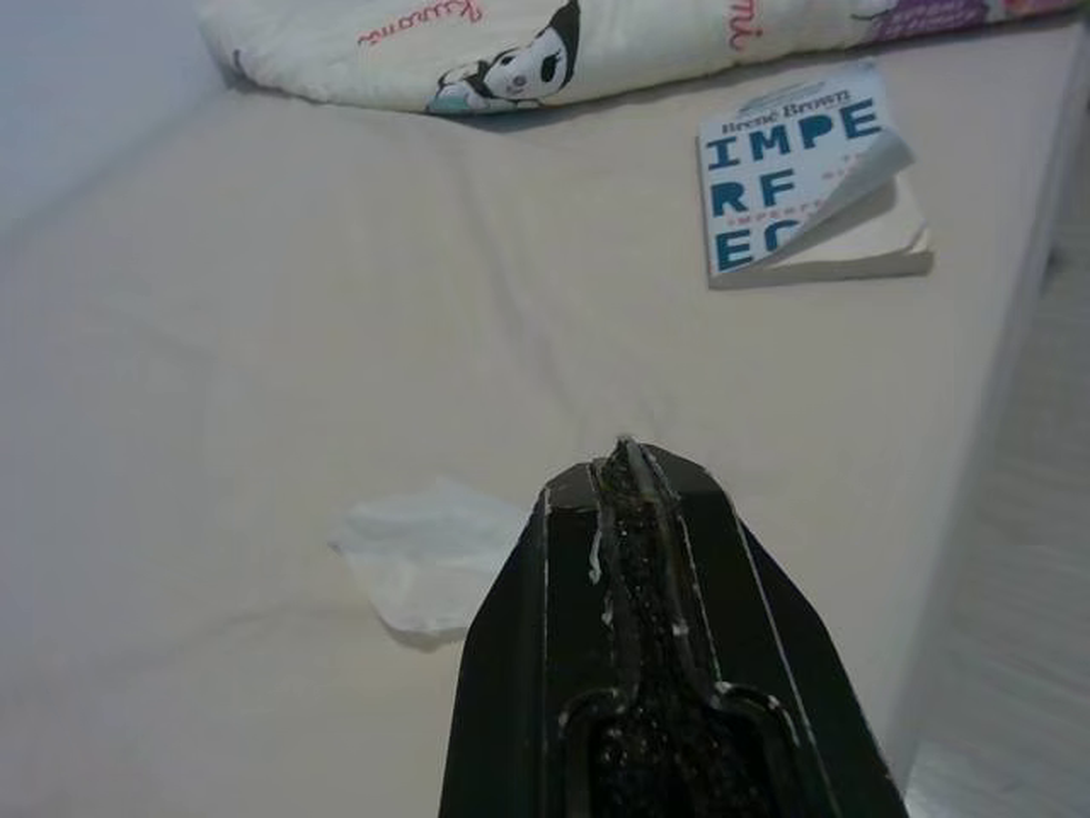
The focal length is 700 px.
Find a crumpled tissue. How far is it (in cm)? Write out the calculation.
Pixel: (426, 549)
Edges: (379, 618), (455, 483)
Size in pixels = √((455 − 379)² + (618 − 483)²) = 155 px
Real size ≈ 8.6 cm
Distance = focal length × real size / size in pixels = 700 × 8.6 / 155 = 38.8 cm
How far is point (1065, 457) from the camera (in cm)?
85.7
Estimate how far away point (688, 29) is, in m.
0.61
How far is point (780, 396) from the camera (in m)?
0.42
